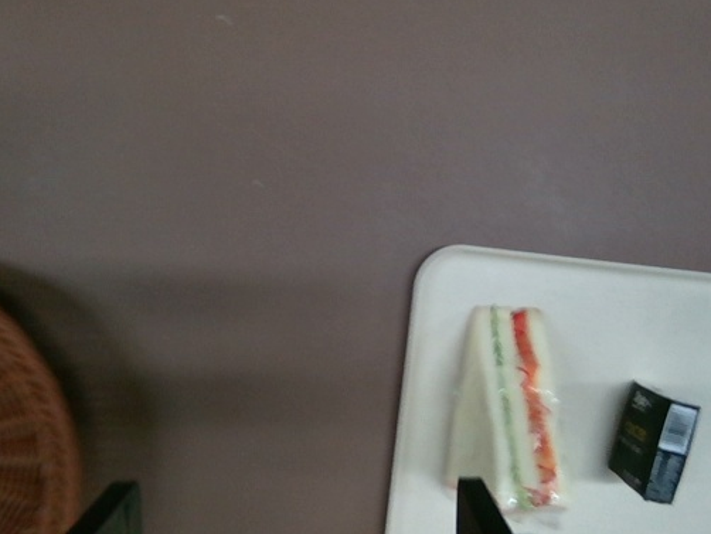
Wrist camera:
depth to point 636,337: 0.416 m
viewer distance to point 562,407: 0.418 m
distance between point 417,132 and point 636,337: 0.232 m
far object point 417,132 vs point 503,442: Point 417,132
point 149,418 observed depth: 0.414 m
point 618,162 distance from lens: 0.413 m
